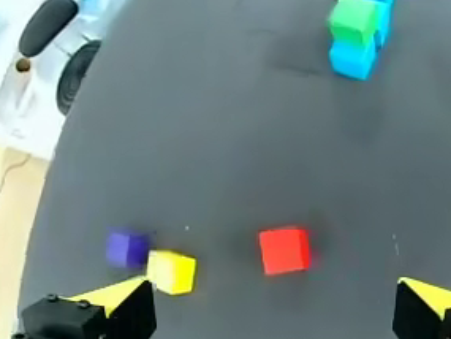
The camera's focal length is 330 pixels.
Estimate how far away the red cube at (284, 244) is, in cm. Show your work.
Actual size ~ 3.2 cm
Edges: (282, 229), (289, 271)
Size in the image = sqrt((289 - 282)**2 + (271 - 229)**2) = 43 px
Depth = focal length * actual size / size in the image = 330 * 3.2 / 43 = 24.6 cm
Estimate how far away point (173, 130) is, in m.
0.34
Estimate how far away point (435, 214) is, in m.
0.23
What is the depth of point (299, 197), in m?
0.28
